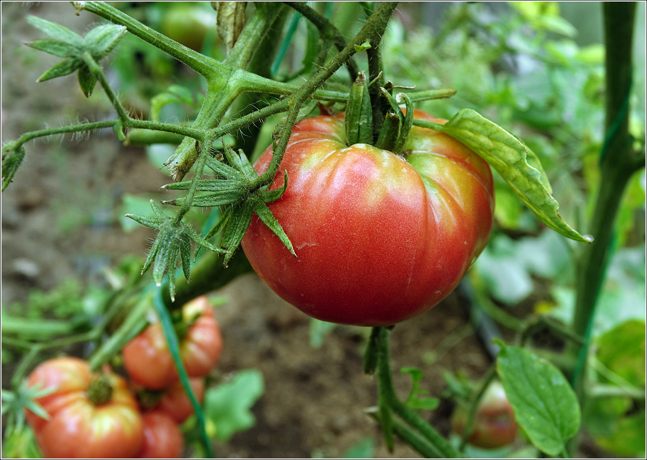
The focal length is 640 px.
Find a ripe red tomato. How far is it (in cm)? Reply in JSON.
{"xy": [372, 222], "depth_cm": 24.1}
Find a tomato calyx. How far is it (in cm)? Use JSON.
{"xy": [236, 201], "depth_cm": 23.1}
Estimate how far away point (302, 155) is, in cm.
25.2
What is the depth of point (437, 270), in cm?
25.3
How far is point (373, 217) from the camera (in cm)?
24.1
